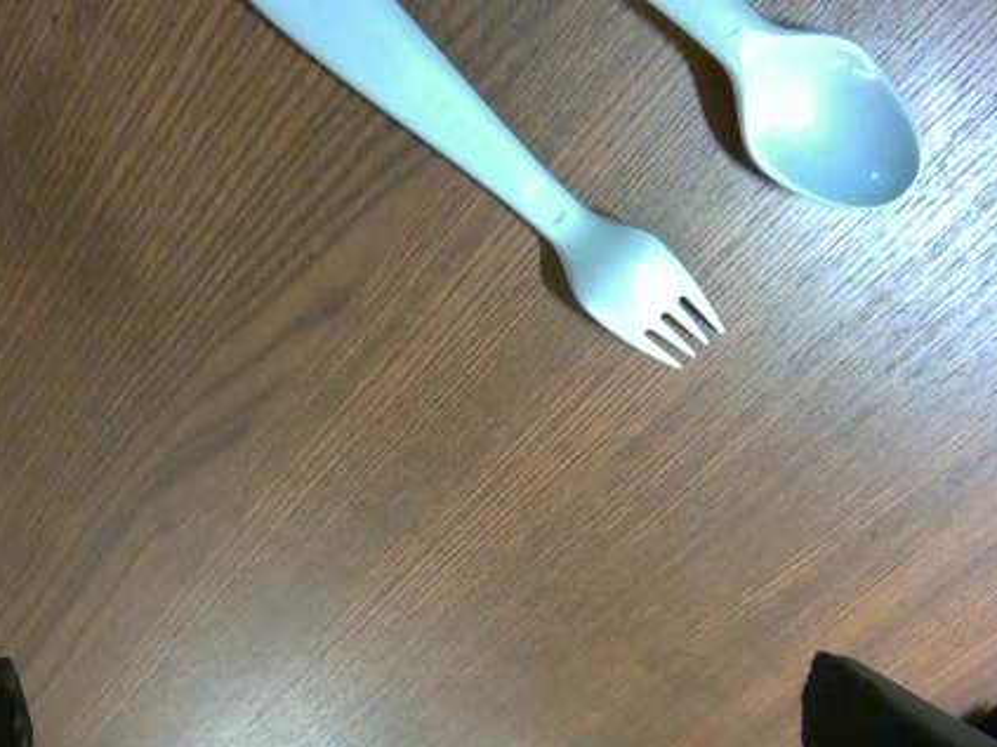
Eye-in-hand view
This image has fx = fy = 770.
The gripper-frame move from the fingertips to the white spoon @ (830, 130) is 11 centimetres to the right, 6 centimetres up and 13 centimetres forward.
